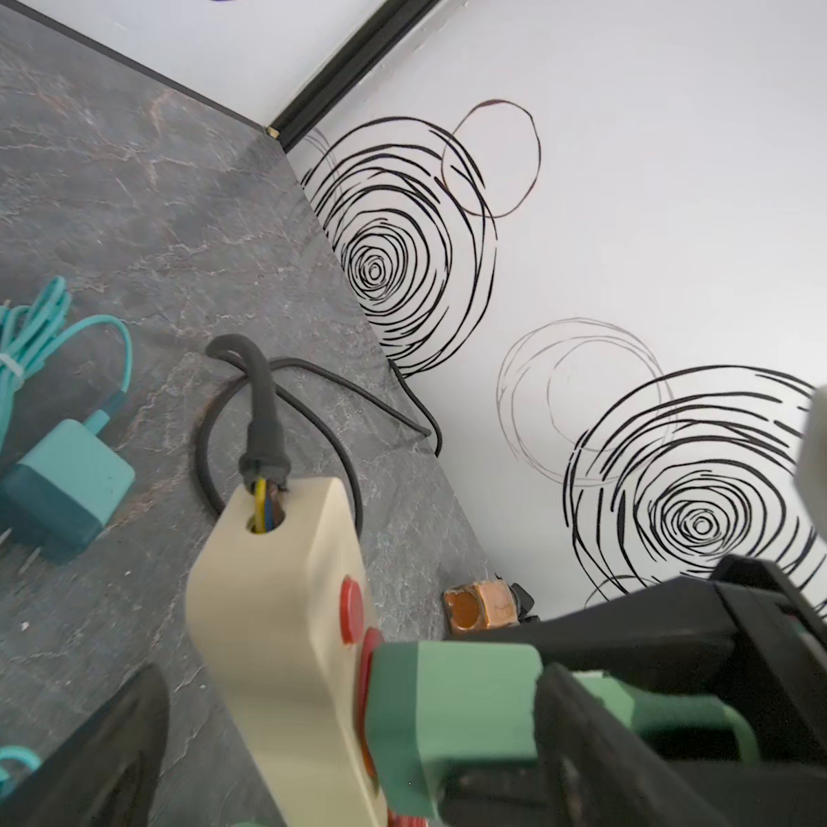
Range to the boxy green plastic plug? 7 inches
